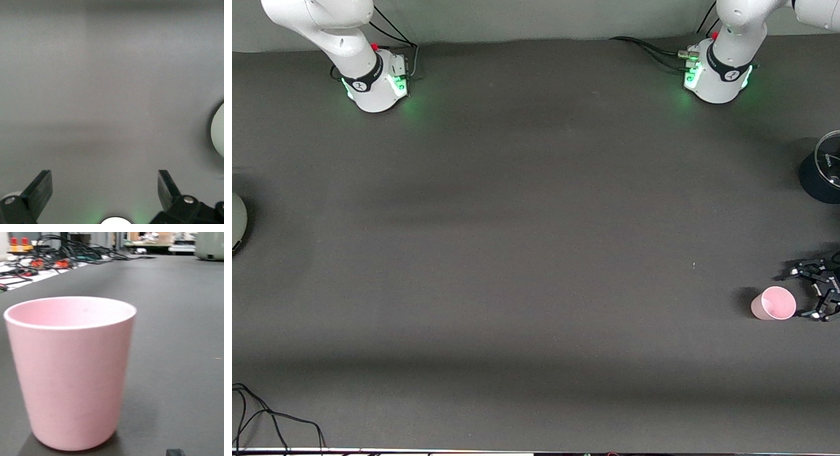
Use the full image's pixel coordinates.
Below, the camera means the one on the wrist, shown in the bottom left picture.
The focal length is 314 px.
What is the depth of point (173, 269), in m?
1.086
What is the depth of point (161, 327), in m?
0.435
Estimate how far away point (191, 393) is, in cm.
25.9
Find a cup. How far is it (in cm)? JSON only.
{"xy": [69, 371], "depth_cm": 16.2}
